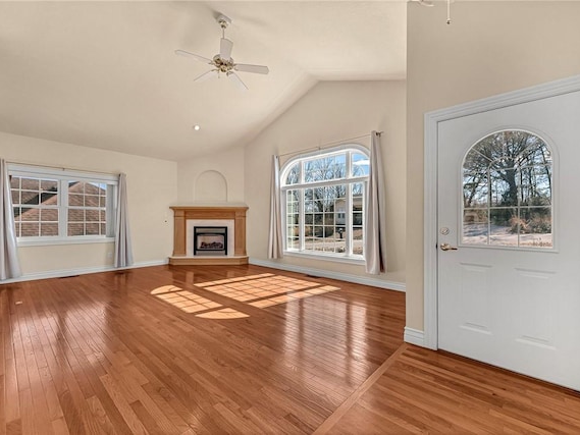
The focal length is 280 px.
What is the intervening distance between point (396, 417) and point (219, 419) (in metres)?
1.01

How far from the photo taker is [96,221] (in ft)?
20.0

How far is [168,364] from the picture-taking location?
221 centimetres

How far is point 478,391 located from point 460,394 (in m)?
0.14

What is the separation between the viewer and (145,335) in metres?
2.74

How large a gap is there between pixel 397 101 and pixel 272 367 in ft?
13.6

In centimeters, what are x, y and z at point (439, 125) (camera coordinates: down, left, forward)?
(-80, -131, 244)

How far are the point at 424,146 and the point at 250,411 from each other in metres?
2.45

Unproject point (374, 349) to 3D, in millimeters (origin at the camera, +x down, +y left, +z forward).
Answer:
(1162, -744, 2449)

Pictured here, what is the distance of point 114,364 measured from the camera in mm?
2202

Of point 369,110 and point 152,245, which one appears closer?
point 369,110

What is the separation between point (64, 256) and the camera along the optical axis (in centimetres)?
555

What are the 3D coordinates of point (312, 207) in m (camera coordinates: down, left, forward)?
(-0.22, -0.48, 5.92)

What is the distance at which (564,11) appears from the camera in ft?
6.18

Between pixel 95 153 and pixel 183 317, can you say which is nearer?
pixel 183 317

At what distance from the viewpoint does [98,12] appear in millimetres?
3067

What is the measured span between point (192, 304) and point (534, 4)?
14.5ft

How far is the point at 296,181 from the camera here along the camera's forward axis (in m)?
6.25

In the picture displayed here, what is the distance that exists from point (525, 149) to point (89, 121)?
610 cm

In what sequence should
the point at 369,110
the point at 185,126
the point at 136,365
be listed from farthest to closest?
1. the point at 185,126
2. the point at 369,110
3. the point at 136,365

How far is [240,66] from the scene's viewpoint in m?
3.51

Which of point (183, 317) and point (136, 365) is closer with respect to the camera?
point (136, 365)

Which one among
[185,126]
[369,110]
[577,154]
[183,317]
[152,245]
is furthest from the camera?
[152,245]
